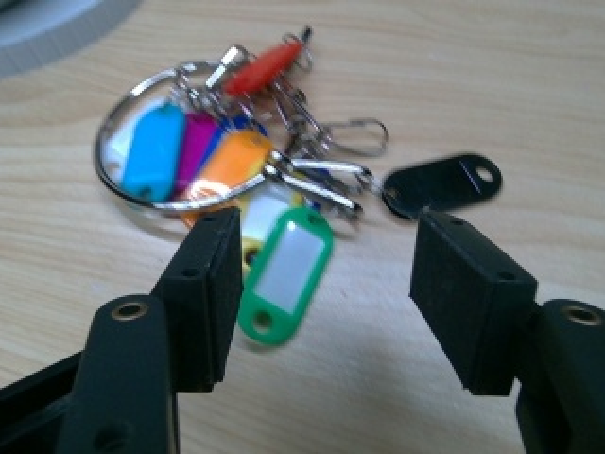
A sideways reach starts at the black tag seen at (x=443, y=184) and ends at the green tag seen at (x=290, y=260). Which image direction is that, left or right?
Answer: left
Is a leftward move in the image the correct choice for getting from the black tag seen at (x=443, y=184) to the green tag seen at (x=290, y=260)?
Answer: yes
If you convert top-origin pixel y to y-up coordinates using y' = height - y, which has the smaller y', the green tag seen at (x=290, y=260) or the orange tag seen at (x=235, y=163)?
Answer: the green tag
